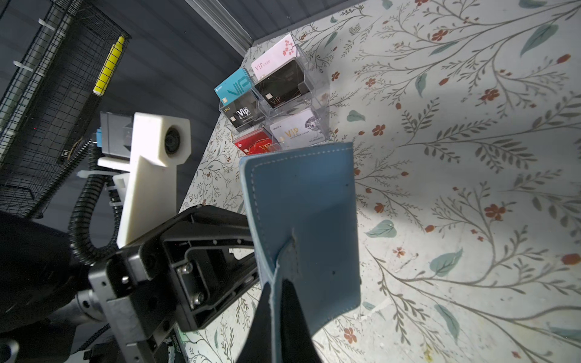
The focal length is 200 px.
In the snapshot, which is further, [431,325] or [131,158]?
[431,325]

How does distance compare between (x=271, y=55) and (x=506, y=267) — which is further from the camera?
(x=271, y=55)

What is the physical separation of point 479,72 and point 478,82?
0.042 feet

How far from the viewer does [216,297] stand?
139mm

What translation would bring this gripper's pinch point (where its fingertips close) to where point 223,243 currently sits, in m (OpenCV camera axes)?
(-0.037, -0.009, 0.042)

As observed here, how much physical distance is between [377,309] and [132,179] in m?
0.252

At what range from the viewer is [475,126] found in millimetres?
209

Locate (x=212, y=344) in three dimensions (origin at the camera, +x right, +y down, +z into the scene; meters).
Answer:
(-0.118, 0.277, 0.359)

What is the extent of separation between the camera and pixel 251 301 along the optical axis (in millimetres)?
333

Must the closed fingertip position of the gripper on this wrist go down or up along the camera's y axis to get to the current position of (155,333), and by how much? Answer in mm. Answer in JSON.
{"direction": "down", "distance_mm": 39}

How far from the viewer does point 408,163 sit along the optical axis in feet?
0.791

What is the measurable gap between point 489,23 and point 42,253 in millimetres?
457

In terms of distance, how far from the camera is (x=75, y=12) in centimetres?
43.2

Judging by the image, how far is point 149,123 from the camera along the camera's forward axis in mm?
127

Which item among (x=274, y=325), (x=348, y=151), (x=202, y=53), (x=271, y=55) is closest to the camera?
(x=274, y=325)

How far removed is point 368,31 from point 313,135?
0.633 feet

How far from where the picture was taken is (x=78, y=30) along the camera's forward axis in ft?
1.469

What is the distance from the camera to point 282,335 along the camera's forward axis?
0.065 meters

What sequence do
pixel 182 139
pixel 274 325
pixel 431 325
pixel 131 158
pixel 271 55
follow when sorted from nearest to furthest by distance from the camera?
pixel 274 325 → pixel 131 158 → pixel 182 139 → pixel 431 325 → pixel 271 55

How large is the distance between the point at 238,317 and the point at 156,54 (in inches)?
24.88

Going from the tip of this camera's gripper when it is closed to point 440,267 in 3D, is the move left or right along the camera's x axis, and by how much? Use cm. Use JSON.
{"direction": "right", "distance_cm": 15.4}

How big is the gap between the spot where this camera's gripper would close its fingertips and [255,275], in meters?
0.060

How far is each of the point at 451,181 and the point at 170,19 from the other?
28.32 inches

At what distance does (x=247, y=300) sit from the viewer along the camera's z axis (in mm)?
338

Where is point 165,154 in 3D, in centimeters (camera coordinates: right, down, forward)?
(-7.6, -1.4, 13.5)

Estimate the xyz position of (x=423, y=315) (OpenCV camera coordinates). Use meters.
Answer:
(0.135, 0.122, 0.192)

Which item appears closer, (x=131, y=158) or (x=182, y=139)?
(x=131, y=158)
